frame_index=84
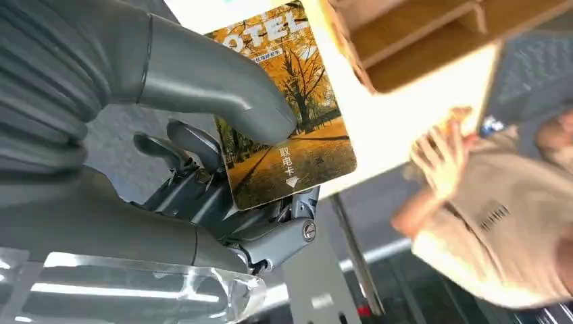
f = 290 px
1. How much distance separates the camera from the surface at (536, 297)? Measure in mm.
~605 mm
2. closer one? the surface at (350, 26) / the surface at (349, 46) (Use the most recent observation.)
the surface at (349, 46)
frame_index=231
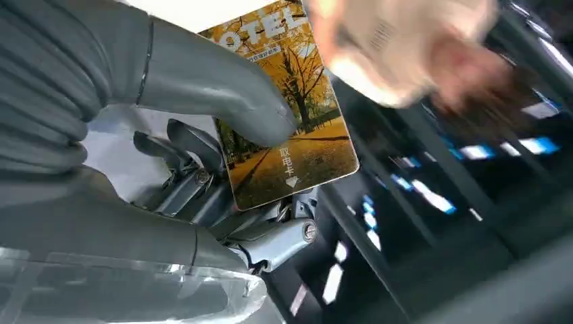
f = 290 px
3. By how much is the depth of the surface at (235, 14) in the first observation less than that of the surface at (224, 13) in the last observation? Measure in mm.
238 mm
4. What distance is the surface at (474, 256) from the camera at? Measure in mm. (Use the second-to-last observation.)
~658 mm
